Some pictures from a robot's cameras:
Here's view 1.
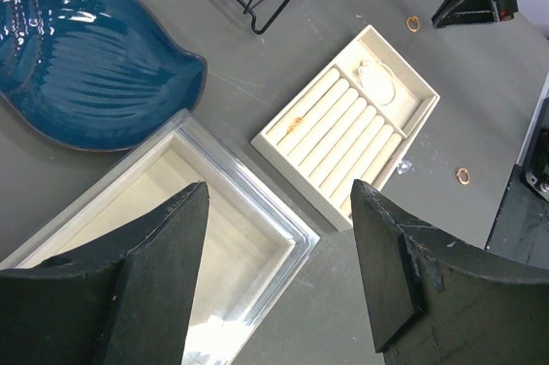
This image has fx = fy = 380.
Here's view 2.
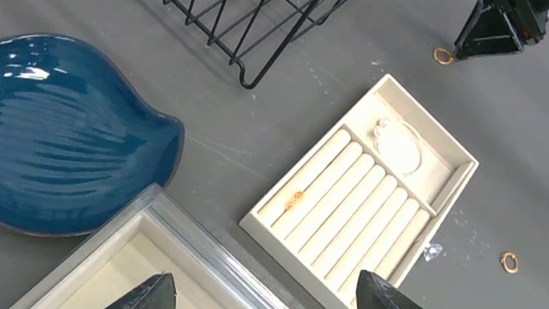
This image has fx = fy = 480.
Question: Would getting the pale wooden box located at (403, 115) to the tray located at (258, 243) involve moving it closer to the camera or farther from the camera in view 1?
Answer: Closer

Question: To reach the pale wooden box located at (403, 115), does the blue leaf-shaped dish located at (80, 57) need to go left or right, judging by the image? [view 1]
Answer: Right

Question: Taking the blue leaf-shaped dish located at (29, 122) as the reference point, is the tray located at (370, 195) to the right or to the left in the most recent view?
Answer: Right

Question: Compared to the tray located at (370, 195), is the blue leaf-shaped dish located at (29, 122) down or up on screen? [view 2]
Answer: Up

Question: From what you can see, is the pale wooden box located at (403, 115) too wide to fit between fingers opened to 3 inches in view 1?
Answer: Yes

